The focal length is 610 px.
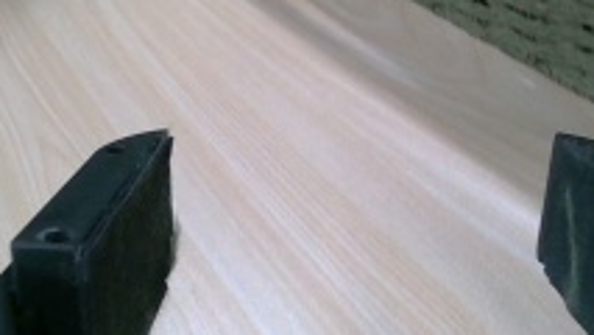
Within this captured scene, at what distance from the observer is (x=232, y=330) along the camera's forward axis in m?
0.233

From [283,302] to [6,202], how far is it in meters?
0.183

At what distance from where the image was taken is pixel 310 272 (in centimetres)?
23.0

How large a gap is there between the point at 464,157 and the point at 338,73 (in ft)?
0.239

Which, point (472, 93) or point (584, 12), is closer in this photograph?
point (584, 12)

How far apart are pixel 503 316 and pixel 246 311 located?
93 mm

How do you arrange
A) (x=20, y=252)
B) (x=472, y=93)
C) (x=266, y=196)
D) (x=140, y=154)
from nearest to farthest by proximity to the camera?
(x=20, y=252)
(x=140, y=154)
(x=472, y=93)
(x=266, y=196)

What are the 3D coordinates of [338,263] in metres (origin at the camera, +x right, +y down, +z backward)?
(0.015, 0.035, -0.226)

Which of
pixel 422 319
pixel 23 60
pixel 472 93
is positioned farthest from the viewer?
pixel 23 60

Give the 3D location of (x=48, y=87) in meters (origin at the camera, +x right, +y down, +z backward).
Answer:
(-0.149, -0.048, -0.361)

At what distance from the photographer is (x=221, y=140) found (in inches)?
11.03

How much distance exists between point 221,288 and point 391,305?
7.0 cm

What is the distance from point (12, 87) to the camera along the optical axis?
379mm

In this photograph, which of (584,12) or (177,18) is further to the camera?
(177,18)

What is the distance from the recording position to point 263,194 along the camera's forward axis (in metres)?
0.256

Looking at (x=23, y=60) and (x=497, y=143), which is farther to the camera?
(x=23, y=60)

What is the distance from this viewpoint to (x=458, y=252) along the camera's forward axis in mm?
209

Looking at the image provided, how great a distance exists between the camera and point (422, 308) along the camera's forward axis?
0.206 metres

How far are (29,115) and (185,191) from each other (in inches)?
5.54

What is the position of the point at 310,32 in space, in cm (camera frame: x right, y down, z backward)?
(0.7, -6.5, -28.8)

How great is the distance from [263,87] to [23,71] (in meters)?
0.188

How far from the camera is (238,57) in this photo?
0.301m

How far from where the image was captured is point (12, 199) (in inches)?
12.84
